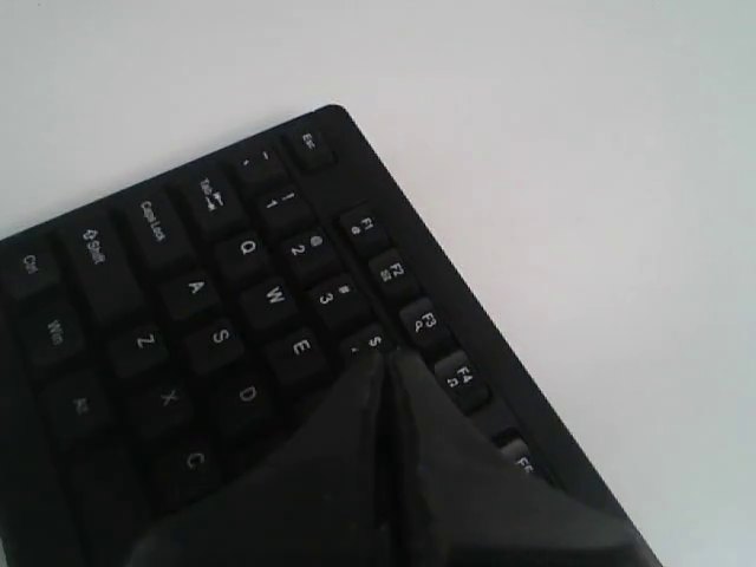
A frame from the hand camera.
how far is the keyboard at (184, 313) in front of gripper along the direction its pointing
Approx. 0.058 m.
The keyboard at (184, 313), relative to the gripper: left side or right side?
Left.
